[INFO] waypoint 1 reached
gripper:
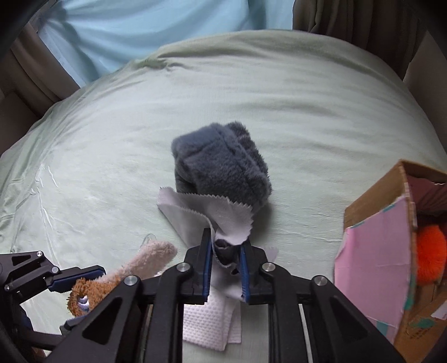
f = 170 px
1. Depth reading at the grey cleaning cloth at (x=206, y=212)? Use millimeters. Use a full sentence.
From where the picture was taken, the grey cleaning cloth at (x=206, y=212) is about 126 mm away.
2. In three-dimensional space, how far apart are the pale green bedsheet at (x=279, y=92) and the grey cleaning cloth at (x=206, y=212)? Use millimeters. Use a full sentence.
The Euclidean distance from the pale green bedsheet at (x=279, y=92) to the grey cleaning cloth at (x=206, y=212) measures 211 mm.
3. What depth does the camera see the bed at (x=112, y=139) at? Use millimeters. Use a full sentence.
The bed at (x=112, y=139) has a depth from the camera of 236 mm.
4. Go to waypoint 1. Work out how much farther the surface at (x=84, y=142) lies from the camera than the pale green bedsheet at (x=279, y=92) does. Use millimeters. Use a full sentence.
Along the optical axis, the surface at (x=84, y=142) lies beyond the pale green bedsheet at (x=279, y=92) by 40 mm.
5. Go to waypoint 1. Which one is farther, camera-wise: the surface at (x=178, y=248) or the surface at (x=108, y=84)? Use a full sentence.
Of the surface at (x=178, y=248) and the surface at (x=108, y=84), the more remote from the camera is the surface at (x=108, y=84).
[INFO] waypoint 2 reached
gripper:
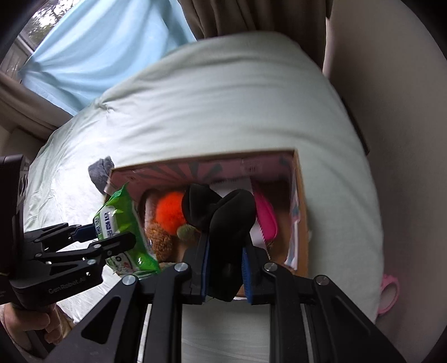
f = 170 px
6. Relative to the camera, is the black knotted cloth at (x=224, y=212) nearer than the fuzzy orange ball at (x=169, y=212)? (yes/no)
yes
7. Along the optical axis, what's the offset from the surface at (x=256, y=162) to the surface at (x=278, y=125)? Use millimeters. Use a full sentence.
From the viewpoint, the surface at (x=278, y=125) is farther than the surface at (x=256, y=162) by approximately 82 mm.
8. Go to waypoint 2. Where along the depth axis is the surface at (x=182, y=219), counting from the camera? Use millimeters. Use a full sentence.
The camera sees the surface at (x=182, y=219) at a depth of 237 mm.
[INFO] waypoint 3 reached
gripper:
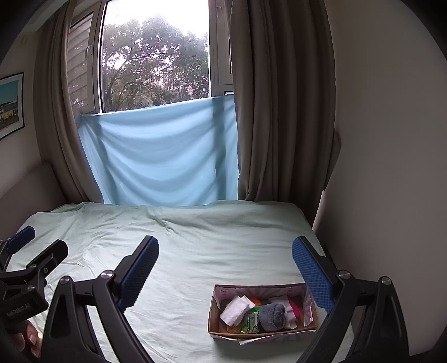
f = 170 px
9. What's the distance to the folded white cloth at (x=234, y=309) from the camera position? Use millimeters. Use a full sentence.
The folded white cloth at (x=234, y=309) is at a depth of 398 mm.
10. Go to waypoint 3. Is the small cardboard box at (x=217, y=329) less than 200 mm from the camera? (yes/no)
no
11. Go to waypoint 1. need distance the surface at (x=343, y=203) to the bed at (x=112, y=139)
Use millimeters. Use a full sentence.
distance from the surface at (x=343, y=203) to the bed at (x=112, y=139) is roughly 338 mm
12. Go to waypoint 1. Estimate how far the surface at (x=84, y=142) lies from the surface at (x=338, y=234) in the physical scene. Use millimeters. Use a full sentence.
Measured point to point, the surface at (x=338, y=234) and the surface at (x=84, y=142) are 440 mm apart.
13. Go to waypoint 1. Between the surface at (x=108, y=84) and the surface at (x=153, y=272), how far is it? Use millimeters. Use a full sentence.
The segment joining the surface at (x=153, y=272) and the surface at (x=108, y=84) has a length of 539 mm.
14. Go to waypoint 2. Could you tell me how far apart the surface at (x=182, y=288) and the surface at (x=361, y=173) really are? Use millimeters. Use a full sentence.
The surface at (x=361, y=173) lies at a distance from the surface at (x=182, y=288) of about 301 mm.
